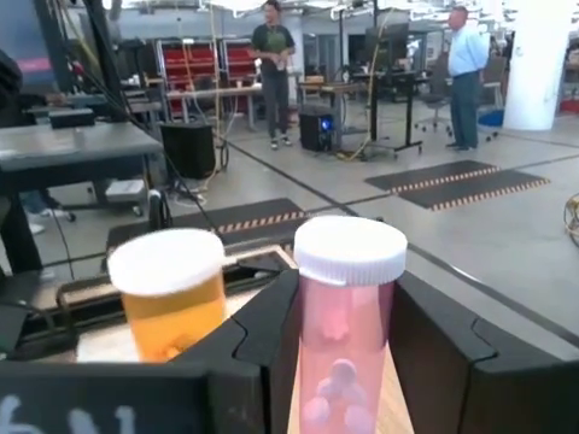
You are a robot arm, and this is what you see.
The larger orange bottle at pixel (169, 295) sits 0.15 m from the camera.
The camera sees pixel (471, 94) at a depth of 4.38 m.
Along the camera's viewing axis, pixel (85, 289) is 0.54 m out.
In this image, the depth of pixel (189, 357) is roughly 0.06 m.
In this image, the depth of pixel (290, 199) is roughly 3.39 m.
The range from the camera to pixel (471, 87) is 4.35 m.
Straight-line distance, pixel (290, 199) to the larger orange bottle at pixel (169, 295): 3.25 m.
